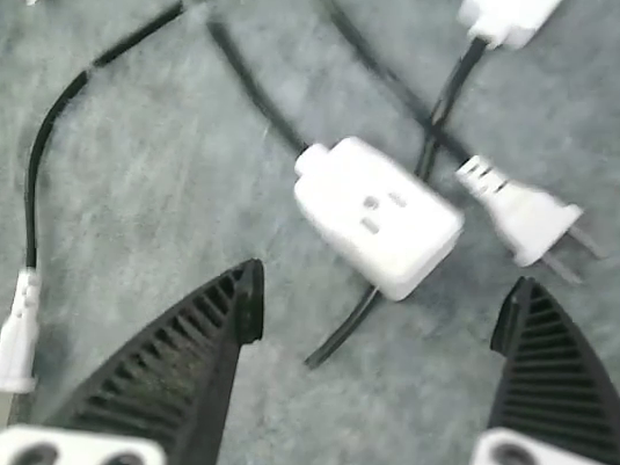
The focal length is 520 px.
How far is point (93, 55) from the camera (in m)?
0.21
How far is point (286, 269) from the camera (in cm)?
18.6
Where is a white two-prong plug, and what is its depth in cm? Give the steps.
Location: (532, 220)
Edge pixels: (511, 248), (541, 189)
Span in the image = sqrt((541 - 511)^2 + (248 - 189)^2) = 66 px
Physical span ≈ 2.2 cm
Depth = focal length * physical span / span in the image = 520 * 2.2 / 66 = 17.3 cm
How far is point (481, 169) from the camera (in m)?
0.18
